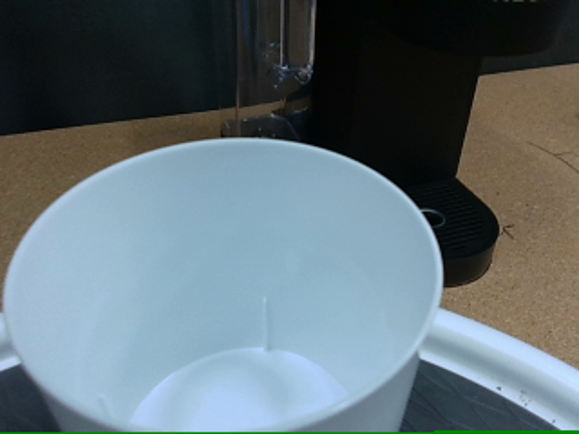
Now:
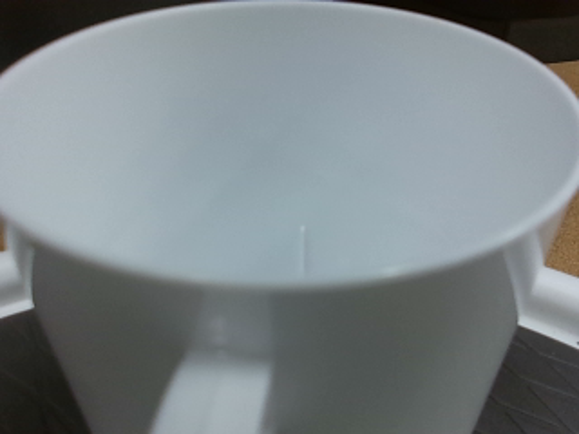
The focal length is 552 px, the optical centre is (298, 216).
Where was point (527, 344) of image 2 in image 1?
[454, 388]
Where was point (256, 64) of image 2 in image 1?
[222, 179]
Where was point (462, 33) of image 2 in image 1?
[376, 175]
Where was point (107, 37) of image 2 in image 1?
[103, 179]
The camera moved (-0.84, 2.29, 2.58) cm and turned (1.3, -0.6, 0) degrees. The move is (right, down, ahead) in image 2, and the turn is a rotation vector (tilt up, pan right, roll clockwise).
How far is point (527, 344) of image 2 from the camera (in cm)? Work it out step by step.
In image 1: (454, 388)
Lens distortion: small
Corrected for the turn = (454, 388) rotated by (-1.3, 0.6, 0) degrees = (461, 402)
Parallax in x = 461 - 527 = -66 px
Pixels from centre = 461 - 298 = 163 px
Depth = (focal length · move right - pixels from centre · move ahead) / parallax = (552 · (-0.84) - 163 · 2.58) / (-66) = (-463.68 - 420.54) / (-66) = -884.22 / (-66) = 13.4 cm
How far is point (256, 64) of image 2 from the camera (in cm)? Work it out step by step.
In image 1: (222, 179)
Lens distortion: small
Corrected for the turn = (222, 179) rotated by (-1.3, 0.6, 0) degrees = (228, 192)
Parallax in y = 192 - 64 = 128 px
Pixels from centre = 192 - 216 = -24 px
Depth = (focal length · move down - pixels from centre · move ahead) / parallax = (552 · 2.29 - (-24) · 2.58) / 128 = (1264.08 - (-61.92)) / 128 = 1326 / 128 = 10.4 cm
